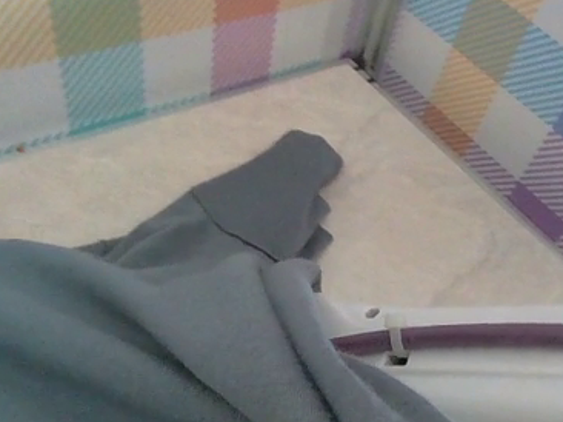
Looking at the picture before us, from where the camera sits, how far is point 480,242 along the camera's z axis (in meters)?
0.656

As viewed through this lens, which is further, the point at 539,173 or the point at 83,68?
the point at 539,173

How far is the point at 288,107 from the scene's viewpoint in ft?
2.502

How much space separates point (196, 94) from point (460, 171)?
33.7 centimetres

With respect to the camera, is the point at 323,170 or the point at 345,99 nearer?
the point at 323,170

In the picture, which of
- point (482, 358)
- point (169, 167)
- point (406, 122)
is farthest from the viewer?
point (406, 122)

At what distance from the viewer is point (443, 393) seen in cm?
17.5

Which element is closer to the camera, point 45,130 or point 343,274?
point 343,274

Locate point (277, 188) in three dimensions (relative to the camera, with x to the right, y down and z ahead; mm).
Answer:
(-3, -23, 643)

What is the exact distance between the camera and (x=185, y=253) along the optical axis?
572mm

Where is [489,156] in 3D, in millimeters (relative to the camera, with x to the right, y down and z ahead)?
(278, -73, 788)

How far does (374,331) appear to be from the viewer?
204mm

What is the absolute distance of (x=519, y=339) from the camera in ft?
0.578

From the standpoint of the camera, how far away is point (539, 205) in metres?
0.746

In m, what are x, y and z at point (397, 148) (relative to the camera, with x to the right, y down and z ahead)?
(0.144, -0.076, 0.743)

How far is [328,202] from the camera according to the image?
0.660 metres

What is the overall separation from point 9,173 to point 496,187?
576 mm

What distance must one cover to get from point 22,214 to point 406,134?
1.462ft

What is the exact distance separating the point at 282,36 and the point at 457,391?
0.675 meters

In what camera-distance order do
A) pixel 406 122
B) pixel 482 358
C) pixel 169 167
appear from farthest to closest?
pixel 406 122
pixel 169 167
pixel 482 358

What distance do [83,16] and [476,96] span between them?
469 millimetres

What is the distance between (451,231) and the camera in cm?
66.0

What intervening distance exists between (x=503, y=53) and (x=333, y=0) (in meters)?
0.230
